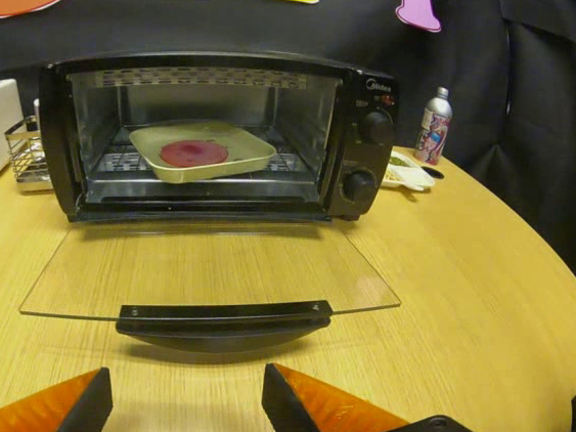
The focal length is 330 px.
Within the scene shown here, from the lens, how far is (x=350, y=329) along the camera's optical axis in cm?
23.5

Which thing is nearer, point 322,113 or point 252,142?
point 322,113

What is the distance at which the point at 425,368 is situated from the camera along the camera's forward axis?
0.210m

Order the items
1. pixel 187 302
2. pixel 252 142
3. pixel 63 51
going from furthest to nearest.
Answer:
1. pixel 63 51
2. pixel 252 142
3. pixel 187 302

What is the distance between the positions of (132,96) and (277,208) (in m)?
0.306

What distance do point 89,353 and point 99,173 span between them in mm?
204

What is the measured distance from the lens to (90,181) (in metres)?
0.271

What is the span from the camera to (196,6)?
49.0 centimetres

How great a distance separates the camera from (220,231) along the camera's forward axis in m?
0.314

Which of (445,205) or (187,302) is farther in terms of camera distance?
(445,205)

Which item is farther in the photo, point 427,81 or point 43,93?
point 427,81

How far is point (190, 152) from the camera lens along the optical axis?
32.1cm

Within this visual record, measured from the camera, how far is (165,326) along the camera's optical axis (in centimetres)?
16.2

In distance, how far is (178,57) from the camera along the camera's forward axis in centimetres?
21.8

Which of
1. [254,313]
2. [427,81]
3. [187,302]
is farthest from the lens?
[427,81]

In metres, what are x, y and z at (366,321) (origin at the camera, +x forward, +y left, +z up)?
(0.244, -0.067, -0.091)

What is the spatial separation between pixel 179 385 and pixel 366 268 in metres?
0.203

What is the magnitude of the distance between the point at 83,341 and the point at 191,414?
0.094m

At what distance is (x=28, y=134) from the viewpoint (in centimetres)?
27.7

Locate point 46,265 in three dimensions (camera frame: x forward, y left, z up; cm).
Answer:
(22.3, 20.6, -4.8)

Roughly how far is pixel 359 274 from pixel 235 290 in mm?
116

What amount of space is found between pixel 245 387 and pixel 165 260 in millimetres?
144

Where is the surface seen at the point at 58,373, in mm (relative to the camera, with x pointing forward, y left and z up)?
(146, 137, -114)
